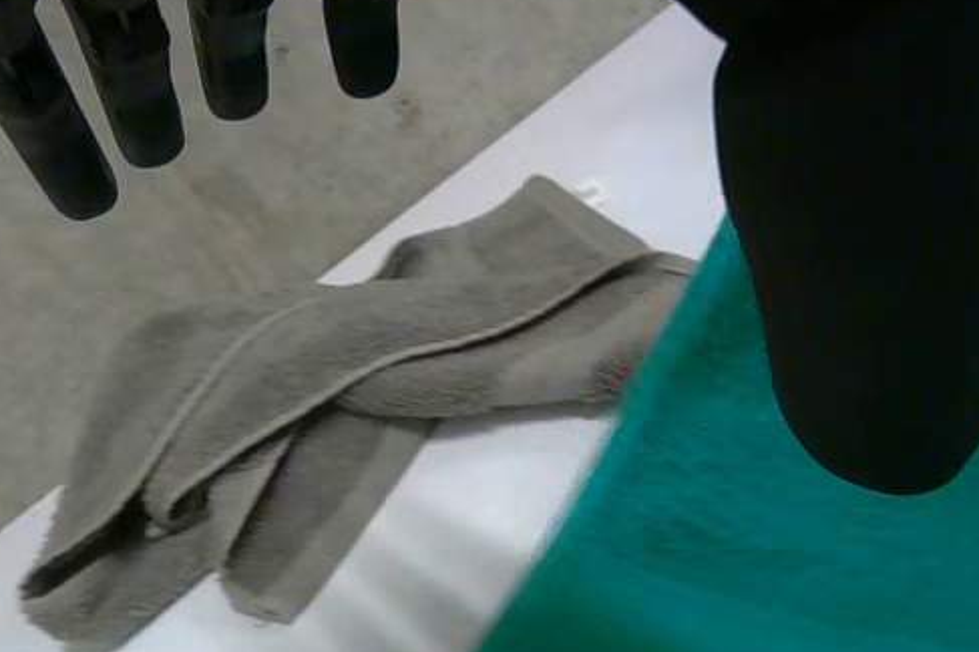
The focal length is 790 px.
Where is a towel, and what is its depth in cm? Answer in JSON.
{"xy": [250, 433], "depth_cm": 36.2}
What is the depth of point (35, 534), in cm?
53.4
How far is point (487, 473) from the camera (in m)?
0.32
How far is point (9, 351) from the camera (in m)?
0.56
